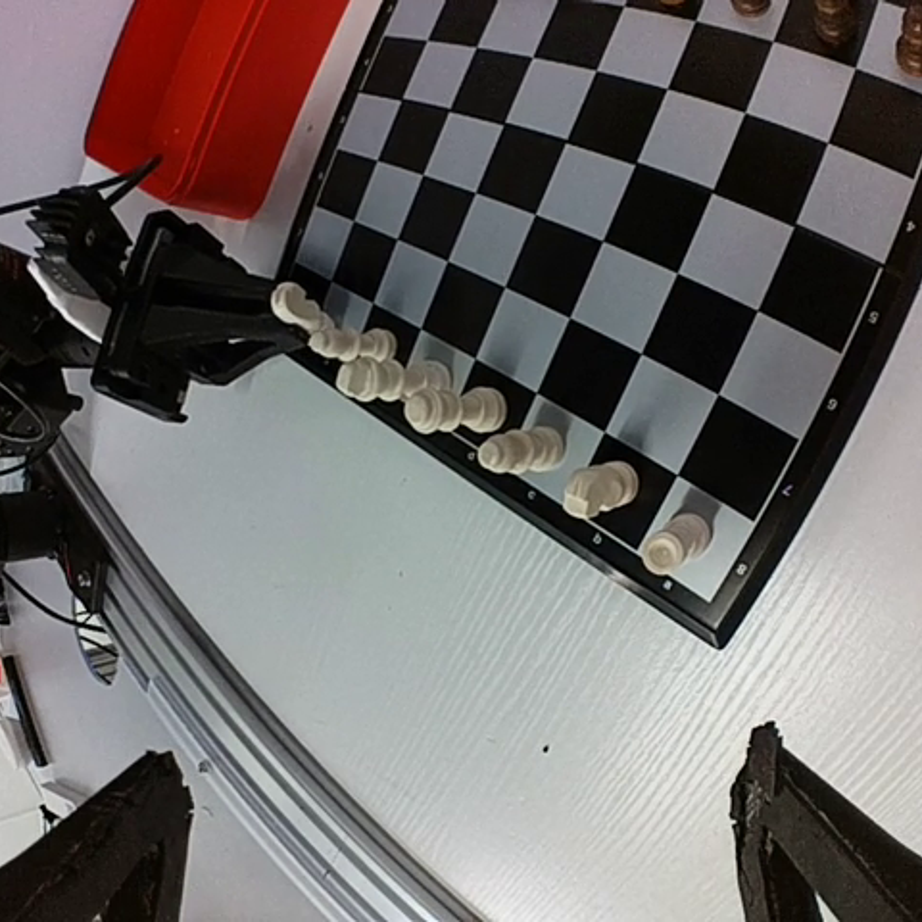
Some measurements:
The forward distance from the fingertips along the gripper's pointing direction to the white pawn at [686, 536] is 5 inches.
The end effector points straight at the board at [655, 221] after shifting 3 inches to the right and 3 inches up.
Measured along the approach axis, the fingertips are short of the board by 7 inches.
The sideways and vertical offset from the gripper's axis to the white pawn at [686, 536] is 3 inches to the right and 1 inch down.
